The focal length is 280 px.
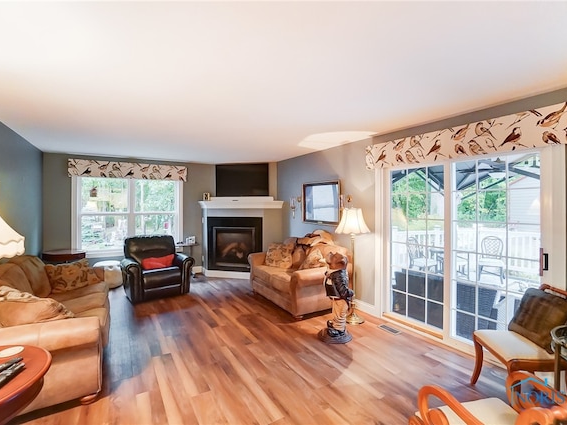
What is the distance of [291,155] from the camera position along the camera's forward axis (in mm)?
5116

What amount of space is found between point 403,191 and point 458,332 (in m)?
1.63

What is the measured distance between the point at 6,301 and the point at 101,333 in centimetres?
68

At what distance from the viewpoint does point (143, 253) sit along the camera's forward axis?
4.80 m

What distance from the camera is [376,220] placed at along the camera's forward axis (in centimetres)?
358

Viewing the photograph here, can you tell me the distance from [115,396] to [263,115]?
267cm

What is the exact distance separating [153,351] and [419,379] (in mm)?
2471

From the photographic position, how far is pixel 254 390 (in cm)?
221

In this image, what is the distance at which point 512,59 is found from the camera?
170 centimetres

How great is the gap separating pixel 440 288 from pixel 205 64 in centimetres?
309

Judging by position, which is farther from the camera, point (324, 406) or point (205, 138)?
point (205, 138)

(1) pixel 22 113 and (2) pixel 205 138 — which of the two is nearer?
(1) pixel 22 113

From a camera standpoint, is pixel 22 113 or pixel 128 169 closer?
pixel 22 113

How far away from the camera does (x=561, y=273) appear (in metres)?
2.08

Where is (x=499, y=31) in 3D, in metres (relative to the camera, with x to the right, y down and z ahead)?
(1.13, -0.94, 1.42)

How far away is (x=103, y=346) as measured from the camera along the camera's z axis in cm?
275

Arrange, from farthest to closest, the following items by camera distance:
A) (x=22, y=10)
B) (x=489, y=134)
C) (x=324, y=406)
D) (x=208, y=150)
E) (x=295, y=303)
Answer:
(x=208, y=150), (x=295, y=303), (x=489, y=134), (x=324, y=406), (x=22, y=10)

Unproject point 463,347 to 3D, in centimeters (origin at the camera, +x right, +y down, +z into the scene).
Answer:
(178, 133, 271)

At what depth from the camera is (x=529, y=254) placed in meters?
2.33

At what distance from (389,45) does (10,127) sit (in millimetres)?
4101

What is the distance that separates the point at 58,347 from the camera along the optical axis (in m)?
1.97

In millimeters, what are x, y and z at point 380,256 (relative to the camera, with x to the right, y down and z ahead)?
(1254, 567, 3590)

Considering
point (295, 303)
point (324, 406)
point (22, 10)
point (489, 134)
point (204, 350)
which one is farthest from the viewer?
point (295, 303)
